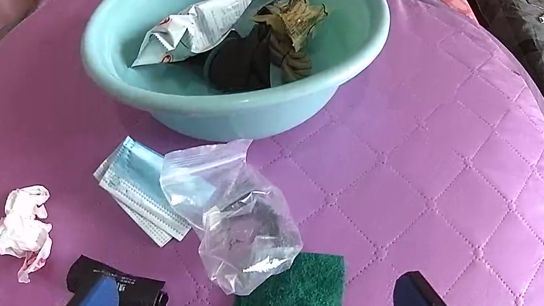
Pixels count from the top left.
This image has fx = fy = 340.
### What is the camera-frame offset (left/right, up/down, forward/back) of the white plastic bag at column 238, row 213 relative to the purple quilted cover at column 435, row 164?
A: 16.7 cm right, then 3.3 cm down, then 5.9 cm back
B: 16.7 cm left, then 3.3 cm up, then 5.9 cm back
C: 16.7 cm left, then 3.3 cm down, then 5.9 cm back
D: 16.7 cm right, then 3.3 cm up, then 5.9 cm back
C

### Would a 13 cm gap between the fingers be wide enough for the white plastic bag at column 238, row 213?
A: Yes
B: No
A

